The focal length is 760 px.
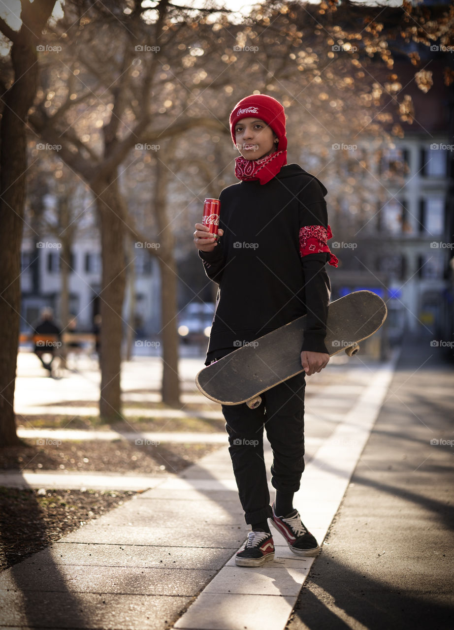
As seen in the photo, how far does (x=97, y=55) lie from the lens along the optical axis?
1111cm

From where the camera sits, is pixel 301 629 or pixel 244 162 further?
pixel 244 162

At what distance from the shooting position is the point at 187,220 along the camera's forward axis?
2494 centimetres

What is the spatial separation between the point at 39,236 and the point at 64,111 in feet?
59.8

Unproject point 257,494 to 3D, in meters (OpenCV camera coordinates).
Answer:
(0.14, 0.85, 3.61)

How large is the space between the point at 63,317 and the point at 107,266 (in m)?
11.7

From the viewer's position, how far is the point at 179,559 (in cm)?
373

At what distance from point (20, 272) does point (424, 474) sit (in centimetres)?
404

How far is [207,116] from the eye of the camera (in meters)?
10.9

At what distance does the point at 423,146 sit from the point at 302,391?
57.4 metres

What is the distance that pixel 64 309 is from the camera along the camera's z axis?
69.3 feet

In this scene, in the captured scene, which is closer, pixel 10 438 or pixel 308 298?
pixel 308 298

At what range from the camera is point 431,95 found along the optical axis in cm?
5775

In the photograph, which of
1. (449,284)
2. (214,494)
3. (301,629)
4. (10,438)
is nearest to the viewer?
(301,629)

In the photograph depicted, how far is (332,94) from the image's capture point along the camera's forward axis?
11320 mm

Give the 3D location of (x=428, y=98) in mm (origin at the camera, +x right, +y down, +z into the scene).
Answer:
(15332, -16455, 58125)

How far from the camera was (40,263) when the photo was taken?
171ft

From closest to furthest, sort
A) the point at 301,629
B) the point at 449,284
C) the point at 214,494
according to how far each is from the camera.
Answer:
1. the point at 301,629
2. the point at 214,494
3. the point at 449,284

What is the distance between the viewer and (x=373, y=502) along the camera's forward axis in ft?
17.1

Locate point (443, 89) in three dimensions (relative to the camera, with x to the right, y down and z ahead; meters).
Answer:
(14.88, -15.52, 52.56)

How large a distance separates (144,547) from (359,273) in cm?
2471

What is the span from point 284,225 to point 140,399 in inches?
395

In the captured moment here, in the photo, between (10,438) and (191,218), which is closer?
(10,438)
